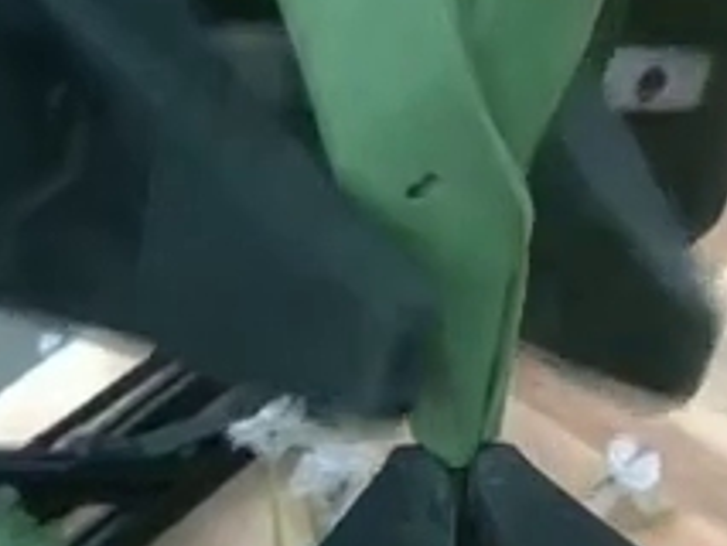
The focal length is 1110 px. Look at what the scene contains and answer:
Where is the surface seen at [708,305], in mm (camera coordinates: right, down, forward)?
(31, 3, 102)

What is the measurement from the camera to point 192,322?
0.360ft

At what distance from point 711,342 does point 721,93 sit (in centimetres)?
10.1

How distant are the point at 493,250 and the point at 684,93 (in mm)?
103

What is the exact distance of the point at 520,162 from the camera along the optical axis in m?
0.108

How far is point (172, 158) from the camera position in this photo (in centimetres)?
10.6

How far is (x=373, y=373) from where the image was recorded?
9.1cm

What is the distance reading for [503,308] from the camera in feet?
0.337

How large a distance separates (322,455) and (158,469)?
0.086m

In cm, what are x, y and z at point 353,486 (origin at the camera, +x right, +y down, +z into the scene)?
(-0.4, 8.9, 46.1)

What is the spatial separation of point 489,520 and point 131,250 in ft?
0.170

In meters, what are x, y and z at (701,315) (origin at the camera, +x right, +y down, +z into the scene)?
(0.031, 0.004, 0.101)

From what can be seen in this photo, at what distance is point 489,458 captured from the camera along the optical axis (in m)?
0.098

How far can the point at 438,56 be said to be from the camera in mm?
101

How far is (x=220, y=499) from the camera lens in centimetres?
53.2

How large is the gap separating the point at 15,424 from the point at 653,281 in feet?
1.875

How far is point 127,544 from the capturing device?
0.519m

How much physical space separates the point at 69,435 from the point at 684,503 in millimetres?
320
